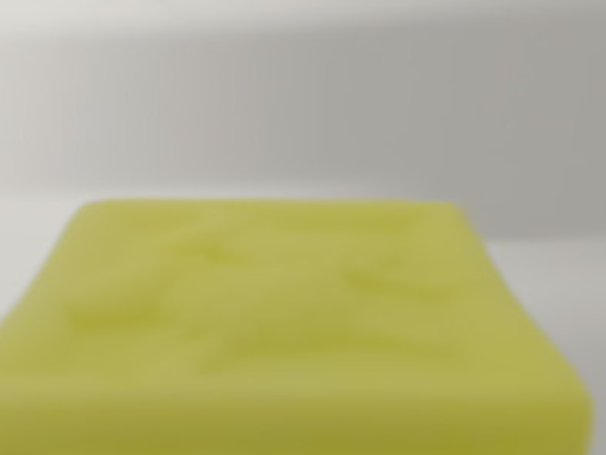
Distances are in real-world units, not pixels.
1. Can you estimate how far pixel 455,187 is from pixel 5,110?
126mm
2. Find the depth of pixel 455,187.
221mm
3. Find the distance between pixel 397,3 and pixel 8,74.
105mm
